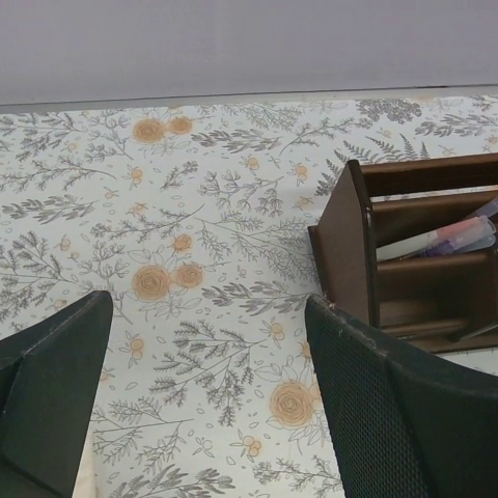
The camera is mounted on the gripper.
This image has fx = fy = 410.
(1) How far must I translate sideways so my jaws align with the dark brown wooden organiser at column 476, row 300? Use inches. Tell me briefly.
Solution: I'd say 8.8 in to the right.
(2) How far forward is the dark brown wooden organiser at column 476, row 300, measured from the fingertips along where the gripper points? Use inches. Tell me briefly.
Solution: Approximately 4.0 in.
